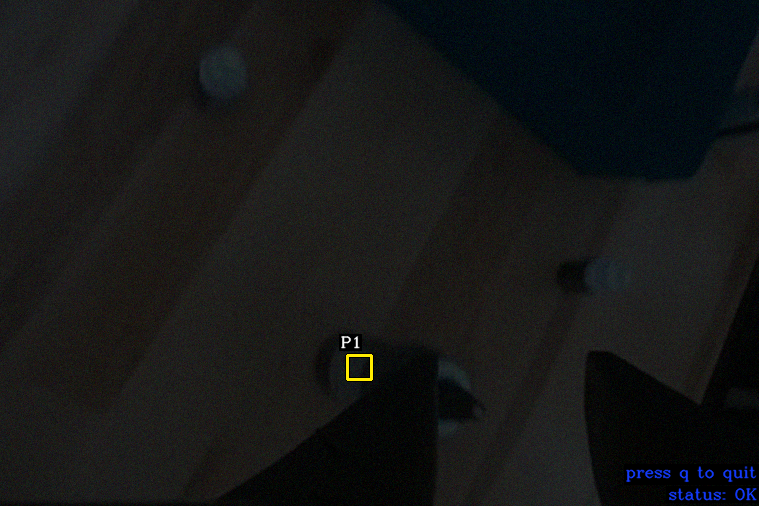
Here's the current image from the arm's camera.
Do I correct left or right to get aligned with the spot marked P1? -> left
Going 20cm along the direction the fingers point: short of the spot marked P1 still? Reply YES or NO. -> NO
